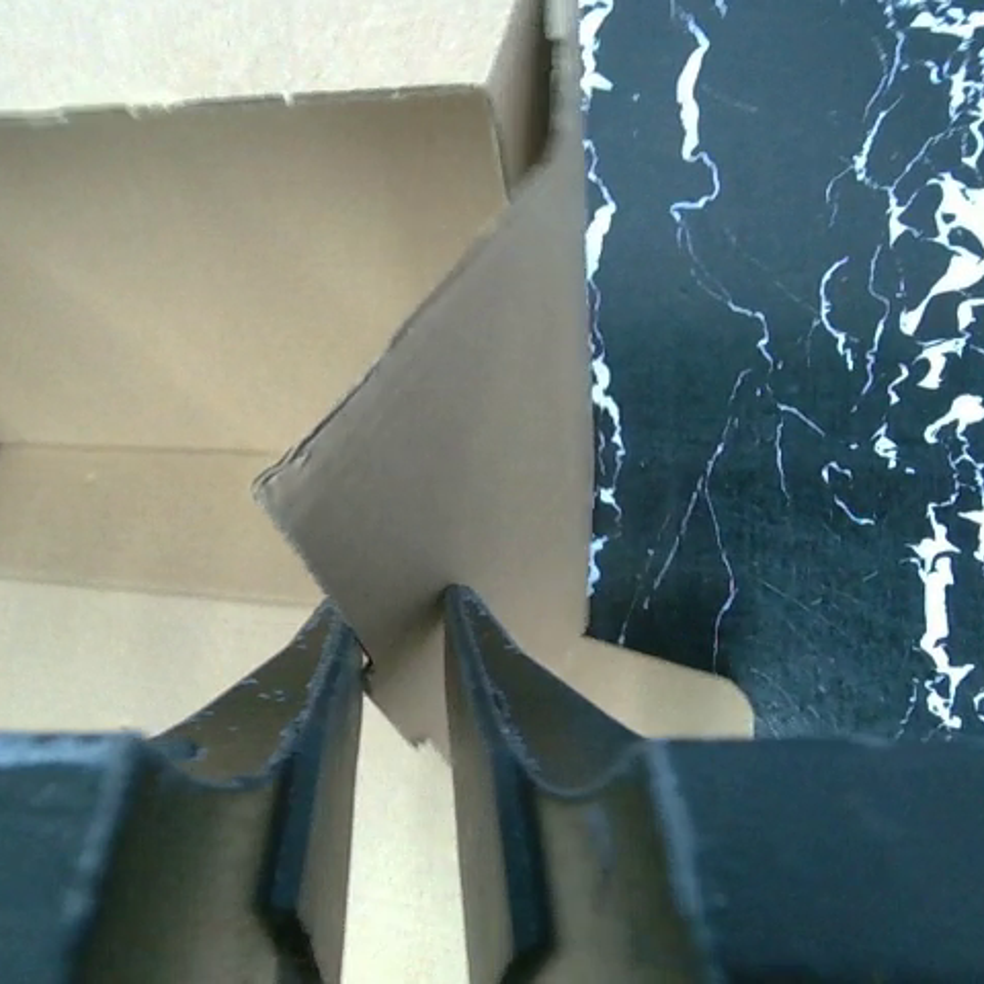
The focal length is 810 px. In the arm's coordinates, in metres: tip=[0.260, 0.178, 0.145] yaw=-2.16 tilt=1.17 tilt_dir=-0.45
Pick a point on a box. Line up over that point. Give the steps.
Box: at (109, 271)
Going straight down, the gripper lands at: (402, 605)
Gap right in the picture: about -0.092 m
Gap up in the picture: about 0.101 m
Picture right, in the arm's axes = (cos(yaw), sin(yaw)) = (cos(-2.16), sin(-2.16)) = (-0.556, -0.831)
Picture up, in the arm's axes = (-sin(yaw), cos(yaw)) = (0.831, -0.556)
Move = gap right * picture right + gap up * picture up = -0.092 * (-0.556, -0.831) + 0.101 * (0.831, -0.556) = (0.135, 0.020) m
New position = tip + move = (0.260, 0.178) + (0.135, 0.020) = (0.395, 0.198) m
Distance to move = sqrt(0.135^2 + 0.020^2) = 0.136 m
Lined up to begin with (within 0.02 m)? 0.136 >= 0.02, so no
